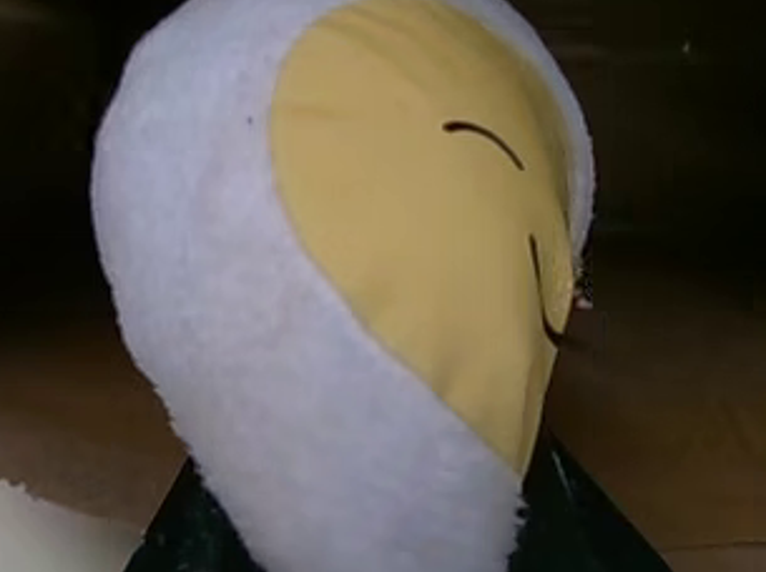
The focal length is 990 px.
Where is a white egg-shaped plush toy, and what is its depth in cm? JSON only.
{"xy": [347, 171], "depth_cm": 6.1}
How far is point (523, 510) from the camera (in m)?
0.064
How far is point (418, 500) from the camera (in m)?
0.059
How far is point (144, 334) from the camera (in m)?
0.063
